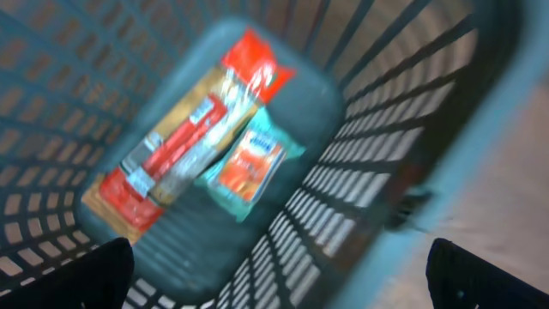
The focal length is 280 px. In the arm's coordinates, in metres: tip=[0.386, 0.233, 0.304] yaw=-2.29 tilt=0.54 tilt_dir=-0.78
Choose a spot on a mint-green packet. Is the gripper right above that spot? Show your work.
Mint-green packet: pixel (238, 207)
Where the gripper would land: (266, 197)
Offset right in the picture ≈ -0.034 m
Offset up in the picture ≈ -0.013 m
Picture right, in the arm's axes = (cos(yaw), sin(yaw)) = (cos(-2.29), sin(-2.29)) = (-0.659, -0.752)
Picture up, in the arm's axes = (-sin(yaw), cos(yaw)) = (0.752, -0.659)
Move = offset right × picture right + offset up × picture up = -0.034 × (-0.659, -0.752) + (-0.013) × (0.752, -0.659) = (0.013, 0.034) m
Goal = tip + move = (0.386, 0.233) + (0.013, 0.034) = (0.399, 0.267) m
Length of the move = √(0.013² + 0.034²) = 0.036 m
Lined up (within 0.02 m)? 0.036 ≥ 0.02, so no
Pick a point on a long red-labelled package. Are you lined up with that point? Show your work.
Long red-labelled package: pixel (221, 101)
Where the gripper would land: (266, 197)
Offset right in the picture ≈ -0.057 m
Offset up in the picture ≈ 0.120 m
Picture right, in the arm's axes = (cos(yaw), sin(yaw)) = (cos(-2.29), sin(-2.29)) = (-0.659, -0.752)
Picture up, in the arm's axes = (-sin(yaw), cos(yaw)) = (0.752, -0.659)
Move = offset right × picture right + offset up × picture up = -0.057 × (-0.659, -0.752) + 0.120 × (0.752, -0.659) = (0.128, -0.036) m
Goal = tip + move = (0.386, 0.233) + (0.128, -0.036) = (0.514, 0.197) m
Length of the move = √(0.128² + (-0.036)²) = 0.133 m
Lined up (within 0.02 m)? 0.133 ≥ 0.02, so no
